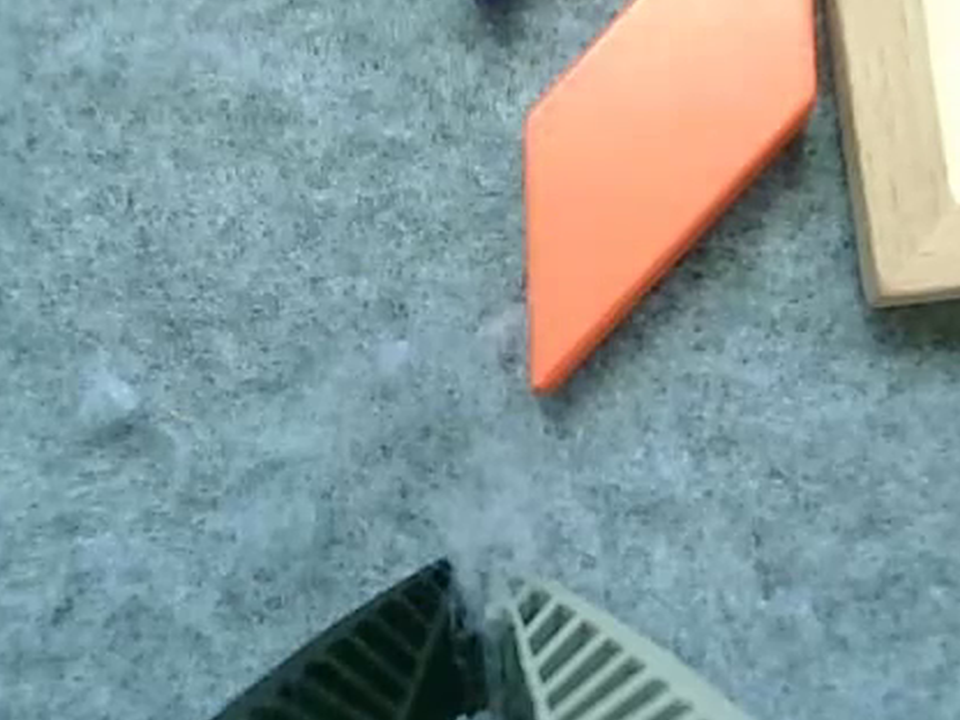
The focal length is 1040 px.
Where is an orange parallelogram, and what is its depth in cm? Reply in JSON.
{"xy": [688, 95], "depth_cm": 12.6}
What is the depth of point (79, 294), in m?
0.146
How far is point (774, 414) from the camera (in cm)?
13.2
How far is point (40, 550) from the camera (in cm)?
14.4
